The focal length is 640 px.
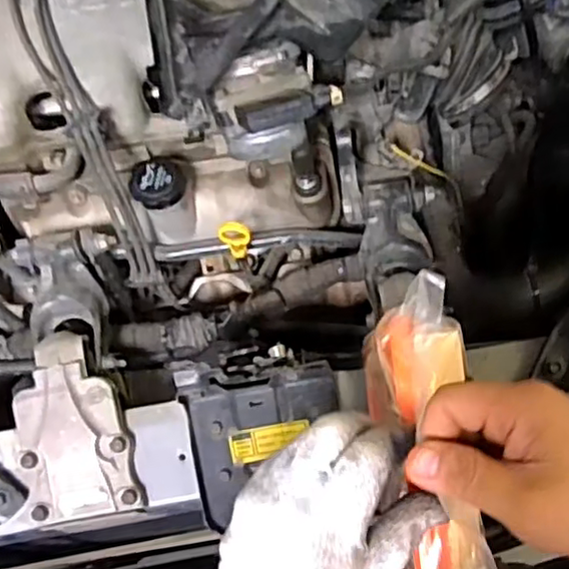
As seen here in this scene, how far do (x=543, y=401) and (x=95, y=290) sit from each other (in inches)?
22.91

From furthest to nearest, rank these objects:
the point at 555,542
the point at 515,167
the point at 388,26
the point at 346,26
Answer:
the point at 515,167
the point at 388,26
the point at 346,26
the point at 555,542

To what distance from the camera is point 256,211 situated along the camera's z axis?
2.631ft

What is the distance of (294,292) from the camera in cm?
75.0

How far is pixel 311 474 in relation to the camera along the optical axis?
0.988 ft

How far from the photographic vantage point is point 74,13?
2.662ft

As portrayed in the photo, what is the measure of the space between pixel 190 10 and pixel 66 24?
0.503 feet

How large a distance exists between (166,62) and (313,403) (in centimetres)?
34.2

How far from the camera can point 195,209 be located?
799 millimetres

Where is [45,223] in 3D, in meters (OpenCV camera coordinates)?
(-0.260, -0.054, 0.827)

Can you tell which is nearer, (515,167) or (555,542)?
(555,542)

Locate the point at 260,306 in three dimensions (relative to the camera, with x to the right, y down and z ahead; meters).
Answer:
(-0.021, 0.030, 0.740)

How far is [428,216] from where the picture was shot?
756 millimetres

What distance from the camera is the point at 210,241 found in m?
0.80

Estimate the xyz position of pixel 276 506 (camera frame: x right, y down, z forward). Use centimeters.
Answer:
(-0.4, 10.7, 29.7)

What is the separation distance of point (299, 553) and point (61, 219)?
0.63 meters

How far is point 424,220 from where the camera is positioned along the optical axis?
2.476ft

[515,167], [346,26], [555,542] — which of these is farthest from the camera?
[515,167]

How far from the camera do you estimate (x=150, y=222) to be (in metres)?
0.81

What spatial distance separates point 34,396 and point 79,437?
0.209 ft

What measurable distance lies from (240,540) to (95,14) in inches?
25.89
